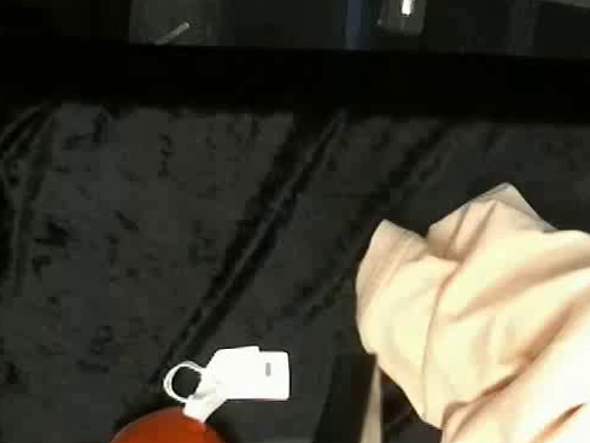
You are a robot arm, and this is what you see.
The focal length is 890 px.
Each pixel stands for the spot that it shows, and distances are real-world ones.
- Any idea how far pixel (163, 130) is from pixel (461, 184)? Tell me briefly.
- I'd say 17.4 cm.
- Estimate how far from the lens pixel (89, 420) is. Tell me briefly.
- It's 59.0 cm away.
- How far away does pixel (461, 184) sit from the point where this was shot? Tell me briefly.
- Looks like 52.1 cm.
